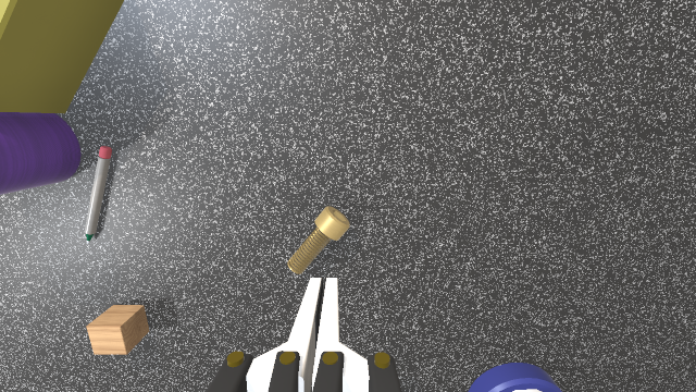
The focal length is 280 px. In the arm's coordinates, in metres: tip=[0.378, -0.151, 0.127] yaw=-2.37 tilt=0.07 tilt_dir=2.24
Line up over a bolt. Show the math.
Bolt: pixel (319, 239)
Going straight down, the gripper lands at: (332, 233)
Gap right in the image ≈ -0.011 m
Gap up in the image ≈ -0.007 m
Image right, in the arm's axes = (cos(yaw), sin(yaw)) = (cos(-2.37), sin(-2.37)) = (-0.717, -0.697)
Image up, in the arm's axes = (-sin(yaw), cos(yaw)) = (0.697, -0.717)
Move = gap right * image right + gap up * image up = -0.011 * (-0.717, -0.697) + (-0.007) * (0.697, -0.717) = (0.003, 0.013) m
Goal = tip + move = (0.378, -0.151) + (0.003, 0.013) = (0.381, -0.138) m
Length of the move = sqrt(0.003^2 + 0.013^2) = 0.013 m
Lined up before the move (within 0.02 m)? 0.013 < 0.02, so yes
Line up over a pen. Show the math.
Pen: pixel (98, 191)
Going straight down, the gripper lands at: (332, 233)
Gap right in the image ≈ -0.188 m
Gap up in the image ≈ 0.026 m
Image right, in the arm's axes = (cos(yaw), sin(yaw)) = (cos(-2.37), sin(-2.37)) = (-0.717, -0.697)
Image up, in the arm's axes = (-sin(yaw), cos(yaw)) = (0.697, -0.717)
Move = gap right * image right + gap up * image up = -0.188 * (-0.717, -0.697) + 0.026 * (0.697, -0.717) = (0.153, 0.112) m
Goal = tip + move = (0.378, -0.151) + (0.153, 0.112) = (0.531, -0.039) m
Length of the move = sqrt(0.153^2 + 0.112^2) = 0.190 m
Lined up before the move (within 0.02 m)? 0.190 >= 0.02, so no
